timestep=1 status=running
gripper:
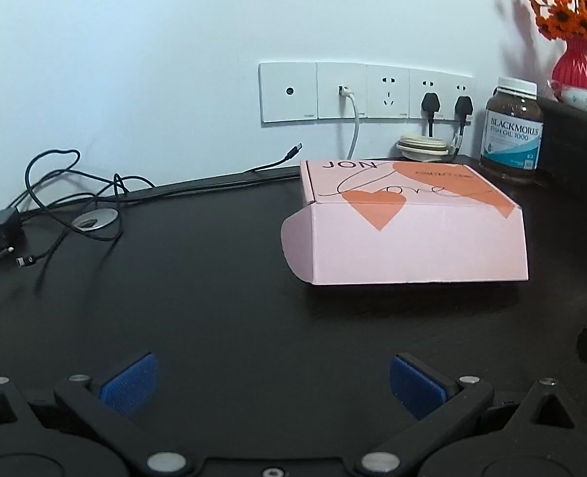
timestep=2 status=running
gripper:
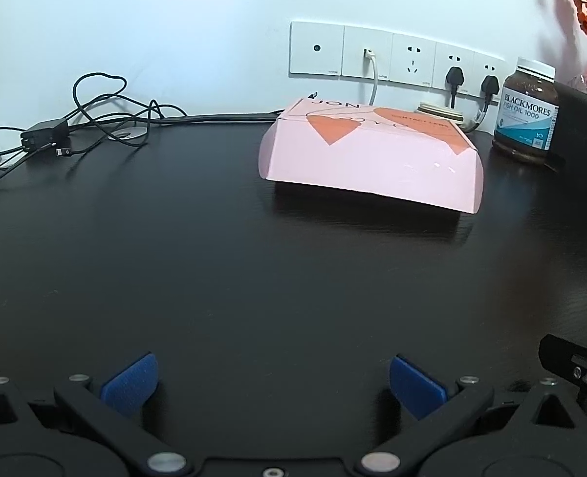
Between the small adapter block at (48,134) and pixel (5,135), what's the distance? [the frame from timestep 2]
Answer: about 21.1 centimetres
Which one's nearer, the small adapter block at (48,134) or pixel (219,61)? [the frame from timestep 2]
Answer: the small adapter block at (48,134)
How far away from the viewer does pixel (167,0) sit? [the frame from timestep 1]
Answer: about 40.0 centimetres
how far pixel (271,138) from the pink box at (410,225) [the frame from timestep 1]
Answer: about 33.4 centimetres
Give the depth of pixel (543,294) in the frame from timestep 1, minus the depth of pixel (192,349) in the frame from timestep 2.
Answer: 8.7 centimetres
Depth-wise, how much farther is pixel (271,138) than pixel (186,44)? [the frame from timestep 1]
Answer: about 9.4 centimetres
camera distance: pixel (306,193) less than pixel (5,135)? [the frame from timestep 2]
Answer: yes
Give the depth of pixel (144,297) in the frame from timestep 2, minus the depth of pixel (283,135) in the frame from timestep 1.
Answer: -34.1 centimetres
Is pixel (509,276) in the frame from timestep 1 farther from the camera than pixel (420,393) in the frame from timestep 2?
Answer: yes
